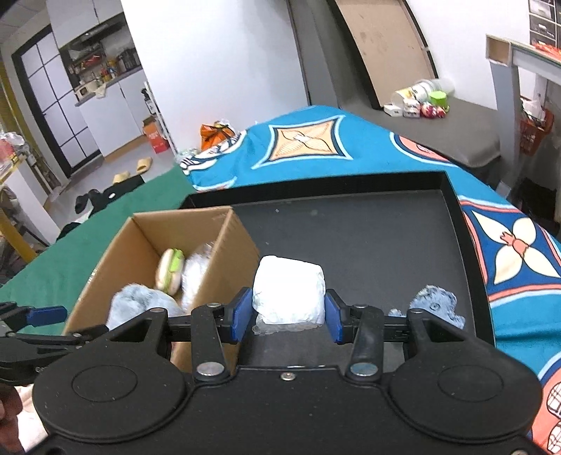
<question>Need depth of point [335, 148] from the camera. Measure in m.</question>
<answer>0.476 m</answer>
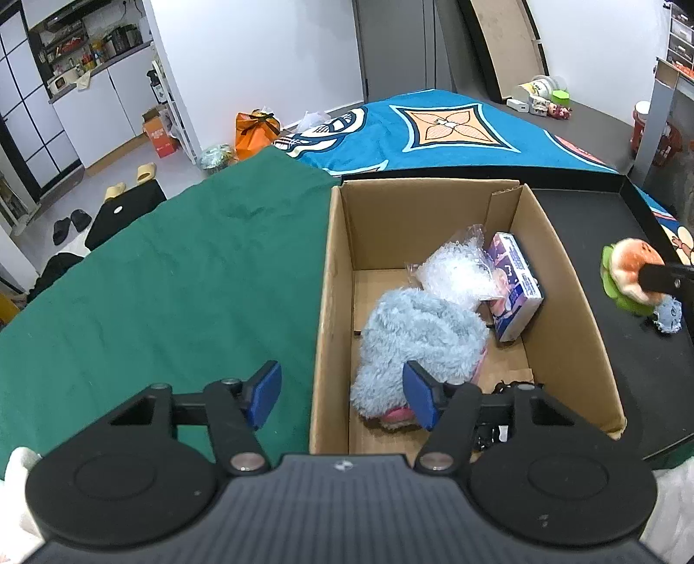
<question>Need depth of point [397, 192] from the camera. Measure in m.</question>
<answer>0.235 m</answer>
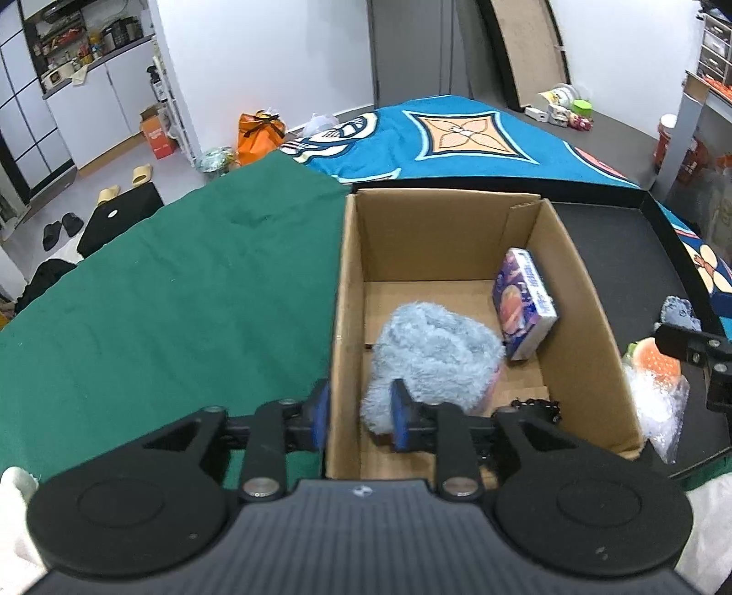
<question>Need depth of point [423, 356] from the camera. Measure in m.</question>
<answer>0.180 m</answer>
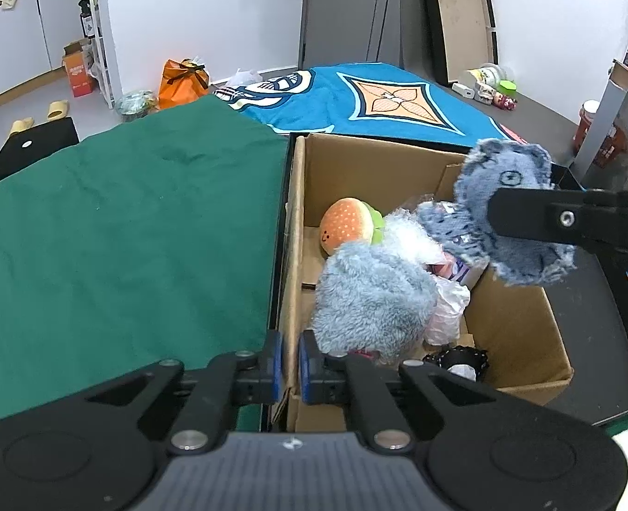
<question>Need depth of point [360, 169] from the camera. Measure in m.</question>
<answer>0.274 m</answer>
